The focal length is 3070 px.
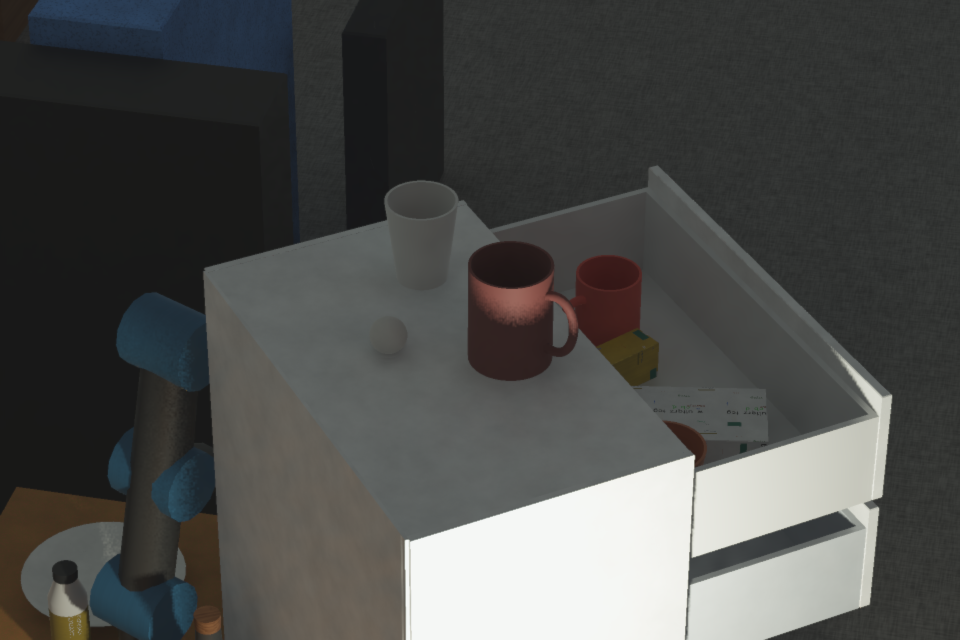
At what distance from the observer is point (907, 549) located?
17.106 feet

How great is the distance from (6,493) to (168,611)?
5.540ft

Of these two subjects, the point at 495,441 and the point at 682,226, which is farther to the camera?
the point at 682,226

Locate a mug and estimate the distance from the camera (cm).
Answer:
(514, 311), 312.2 cm

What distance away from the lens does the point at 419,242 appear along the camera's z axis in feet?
10.704

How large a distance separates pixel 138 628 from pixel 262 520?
0.274 meters

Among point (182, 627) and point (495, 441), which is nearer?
point (495, 441)

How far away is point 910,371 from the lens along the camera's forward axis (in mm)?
5639

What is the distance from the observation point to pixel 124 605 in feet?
11.666

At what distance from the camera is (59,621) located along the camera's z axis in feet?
12.010

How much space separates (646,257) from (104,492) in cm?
179.7

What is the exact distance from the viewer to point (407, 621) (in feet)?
9.890

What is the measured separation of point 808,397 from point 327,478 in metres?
0.543

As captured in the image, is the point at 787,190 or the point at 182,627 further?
the point at 787,190

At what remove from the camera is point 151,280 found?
4868mm

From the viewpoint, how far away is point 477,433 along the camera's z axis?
3.097 meters

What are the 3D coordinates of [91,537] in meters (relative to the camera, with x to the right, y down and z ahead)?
(-0.491, 0.275, 3.883)

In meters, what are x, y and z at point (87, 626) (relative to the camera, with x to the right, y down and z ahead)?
(-0.470, 0.367, 3.683)

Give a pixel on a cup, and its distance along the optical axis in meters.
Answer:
(421, 232), 3.253 meters
